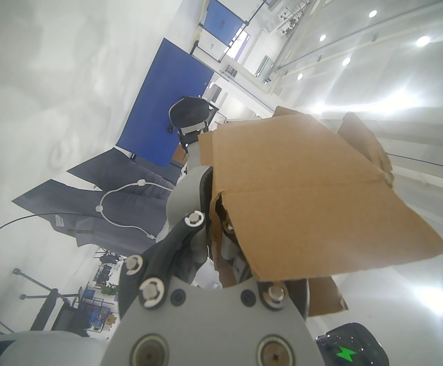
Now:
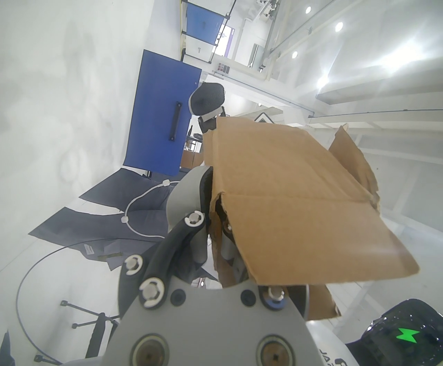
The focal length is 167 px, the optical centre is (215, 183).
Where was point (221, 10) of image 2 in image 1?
[242, 15]
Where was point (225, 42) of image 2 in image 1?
[238, 46]
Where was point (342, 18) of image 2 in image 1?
[352, 54]
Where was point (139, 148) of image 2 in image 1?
[135, 132]
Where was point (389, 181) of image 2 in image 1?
hidden
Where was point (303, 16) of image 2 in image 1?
[317, 42]
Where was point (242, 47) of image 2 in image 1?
[254, 56]
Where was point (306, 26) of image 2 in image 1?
[317, 53]
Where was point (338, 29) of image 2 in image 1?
[345, 64]
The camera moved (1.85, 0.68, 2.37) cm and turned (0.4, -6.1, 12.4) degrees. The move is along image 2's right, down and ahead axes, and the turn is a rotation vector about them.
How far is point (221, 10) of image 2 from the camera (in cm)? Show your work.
In image 1: (242, 15)
Lens distortion: too large to triangulate
Depth by eye ≈ 343.7 cm
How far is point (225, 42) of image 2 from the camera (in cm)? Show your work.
In image 1: (238, 46)
Lens distortion: too large to triangulate
Depth by eye ≈ 550.2 cm
